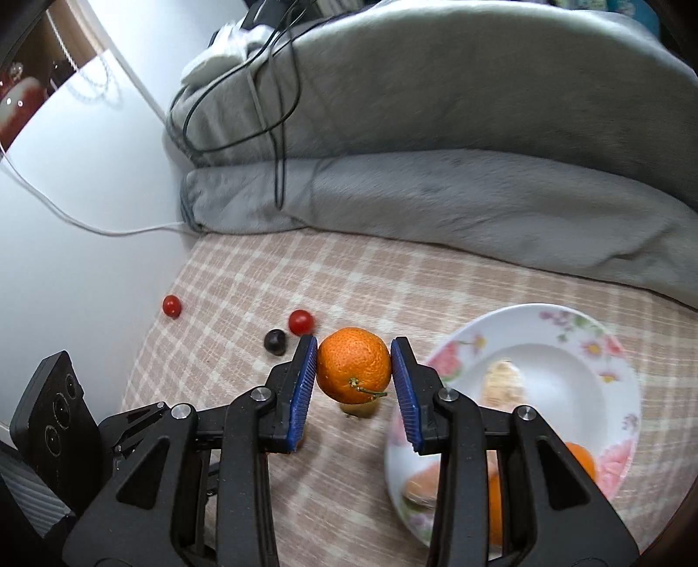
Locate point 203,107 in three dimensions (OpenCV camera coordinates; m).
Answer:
(-0.196, -0.223, 0.266)

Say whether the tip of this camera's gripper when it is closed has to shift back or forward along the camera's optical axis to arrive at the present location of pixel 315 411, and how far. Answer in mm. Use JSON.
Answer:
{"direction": "forward", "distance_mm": 73}

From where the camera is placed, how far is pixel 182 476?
42mm

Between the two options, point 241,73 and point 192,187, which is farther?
point 192,187

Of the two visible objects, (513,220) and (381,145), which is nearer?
(513,220)

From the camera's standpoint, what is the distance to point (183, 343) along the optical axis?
29.8 centimetres

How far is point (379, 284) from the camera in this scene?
0.810 feet

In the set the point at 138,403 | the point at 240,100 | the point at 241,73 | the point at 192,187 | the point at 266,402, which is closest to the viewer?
the point at 266,402

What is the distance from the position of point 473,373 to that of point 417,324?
66 mm

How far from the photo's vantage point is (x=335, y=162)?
0.839 feet

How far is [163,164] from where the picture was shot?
1.136 ft

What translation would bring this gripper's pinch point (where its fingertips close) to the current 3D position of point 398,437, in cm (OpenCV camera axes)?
(2.9, 6.4, 1.4)

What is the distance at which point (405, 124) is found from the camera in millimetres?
207

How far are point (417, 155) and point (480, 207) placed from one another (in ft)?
0.231

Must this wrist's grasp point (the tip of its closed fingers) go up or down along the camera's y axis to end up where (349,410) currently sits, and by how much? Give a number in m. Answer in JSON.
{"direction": "down", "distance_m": 0.059}

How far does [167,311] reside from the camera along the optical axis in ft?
1.054

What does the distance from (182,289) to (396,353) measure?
1.247ft

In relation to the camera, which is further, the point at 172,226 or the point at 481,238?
the point at 172,226

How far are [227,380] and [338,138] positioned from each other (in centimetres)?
27.7

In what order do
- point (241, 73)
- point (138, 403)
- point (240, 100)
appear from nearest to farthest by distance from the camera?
point (241, 73), point (240, 100), point (138, 403)

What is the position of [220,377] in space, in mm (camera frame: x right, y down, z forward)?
(-142, 111, 250)

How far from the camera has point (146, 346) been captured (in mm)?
327

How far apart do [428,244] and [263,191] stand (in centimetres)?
21.1

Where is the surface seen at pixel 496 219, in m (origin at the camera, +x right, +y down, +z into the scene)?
(0.119, -0.046, 0.194)

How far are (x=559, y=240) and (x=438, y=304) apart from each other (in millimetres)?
121

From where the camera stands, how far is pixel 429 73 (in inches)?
6.06

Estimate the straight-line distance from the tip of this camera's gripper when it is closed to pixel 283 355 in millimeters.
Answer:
136
